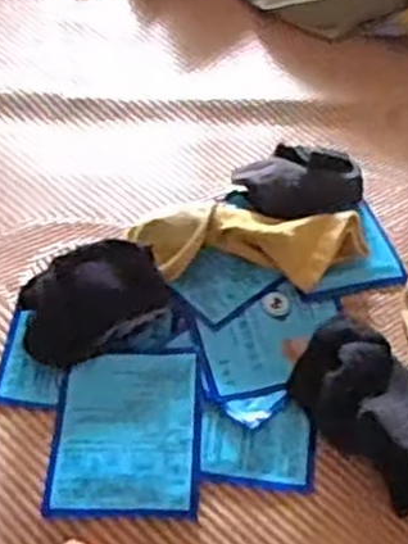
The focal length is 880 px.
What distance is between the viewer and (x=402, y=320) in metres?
0.619

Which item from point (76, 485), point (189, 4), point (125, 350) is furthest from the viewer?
point (189, 4)

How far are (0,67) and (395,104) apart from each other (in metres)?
0.347

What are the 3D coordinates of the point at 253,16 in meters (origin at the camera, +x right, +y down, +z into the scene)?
(0.047, -0.246, 0.822)

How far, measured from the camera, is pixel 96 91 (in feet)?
2.473

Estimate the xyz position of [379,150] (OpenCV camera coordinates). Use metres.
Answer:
(0.150, -0.104, 0.737)

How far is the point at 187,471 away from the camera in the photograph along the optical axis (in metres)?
0.545

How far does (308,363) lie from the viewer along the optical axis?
56.3cm

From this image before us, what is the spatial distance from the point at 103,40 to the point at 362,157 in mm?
264

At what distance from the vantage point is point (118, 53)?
792mm

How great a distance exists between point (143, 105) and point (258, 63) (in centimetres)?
12.9

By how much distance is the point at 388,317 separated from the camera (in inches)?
24.50

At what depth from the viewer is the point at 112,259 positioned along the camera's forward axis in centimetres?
60.7

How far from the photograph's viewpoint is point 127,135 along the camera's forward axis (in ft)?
2.340

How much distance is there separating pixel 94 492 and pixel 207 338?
0.402 feet

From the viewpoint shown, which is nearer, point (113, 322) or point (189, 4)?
point (113, 322)

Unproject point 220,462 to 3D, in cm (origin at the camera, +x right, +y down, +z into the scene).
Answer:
(1.1, 11.5, 55.0)

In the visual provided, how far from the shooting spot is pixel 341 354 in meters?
0.559

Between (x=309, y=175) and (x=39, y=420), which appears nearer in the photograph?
(x=39, y=420)

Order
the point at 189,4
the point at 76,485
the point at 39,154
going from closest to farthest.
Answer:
1. the point at 76,485
2. the point at 39,154
3. the point at 189,4

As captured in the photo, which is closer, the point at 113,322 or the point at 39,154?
the point at 113,322

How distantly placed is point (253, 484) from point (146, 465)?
0.213 feet

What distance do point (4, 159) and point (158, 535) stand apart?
31.4 cm
